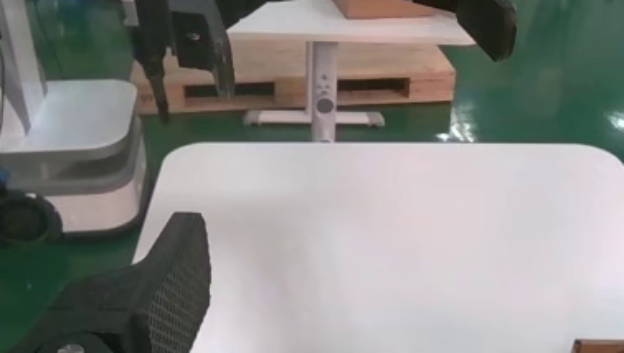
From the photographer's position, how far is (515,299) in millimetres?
679

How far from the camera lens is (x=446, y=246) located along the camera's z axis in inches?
29.78

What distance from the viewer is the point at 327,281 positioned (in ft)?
2.385

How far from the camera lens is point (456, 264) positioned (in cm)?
73.1

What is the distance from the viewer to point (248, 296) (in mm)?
720

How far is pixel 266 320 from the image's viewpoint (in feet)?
2.265

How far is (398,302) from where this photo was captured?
2.270 ft

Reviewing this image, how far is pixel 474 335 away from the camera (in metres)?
0.645
